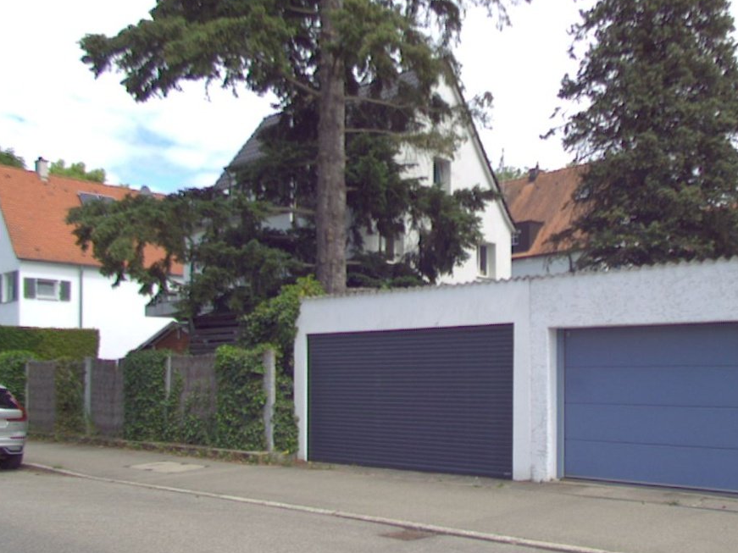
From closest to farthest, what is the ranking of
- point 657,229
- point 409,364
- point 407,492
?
1. point 407,492
2. point 409,364
3. point 657,229

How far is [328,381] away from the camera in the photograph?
15385mm

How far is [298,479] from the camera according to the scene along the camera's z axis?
14.0 m

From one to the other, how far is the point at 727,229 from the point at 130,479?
45.9 ft

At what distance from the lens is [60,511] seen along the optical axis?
36.6 ft

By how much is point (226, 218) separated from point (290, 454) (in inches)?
254

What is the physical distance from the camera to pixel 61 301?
135 ft

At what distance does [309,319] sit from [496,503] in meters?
6.15

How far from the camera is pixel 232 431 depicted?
16.2 metres

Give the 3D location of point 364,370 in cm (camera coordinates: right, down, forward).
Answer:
(-6, 162, 1481)

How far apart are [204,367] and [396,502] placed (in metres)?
7.22

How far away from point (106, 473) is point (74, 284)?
2749 centimetres

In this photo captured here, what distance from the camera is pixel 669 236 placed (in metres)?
19.8

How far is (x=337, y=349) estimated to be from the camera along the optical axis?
15.3 meters

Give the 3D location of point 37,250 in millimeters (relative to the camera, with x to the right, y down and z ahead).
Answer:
(-15519, -1106, 41439)

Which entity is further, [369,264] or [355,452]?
[369,264]

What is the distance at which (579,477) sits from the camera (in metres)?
11.9

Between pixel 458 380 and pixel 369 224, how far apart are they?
1129 centimetres

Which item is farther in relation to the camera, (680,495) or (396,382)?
(396,382)

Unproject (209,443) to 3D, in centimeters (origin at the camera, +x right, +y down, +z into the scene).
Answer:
(-315, 323, 1688)

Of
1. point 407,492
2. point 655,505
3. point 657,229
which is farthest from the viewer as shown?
point 657,229

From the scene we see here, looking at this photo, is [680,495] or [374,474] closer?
[680,495]

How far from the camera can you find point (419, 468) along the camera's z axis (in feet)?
45.0
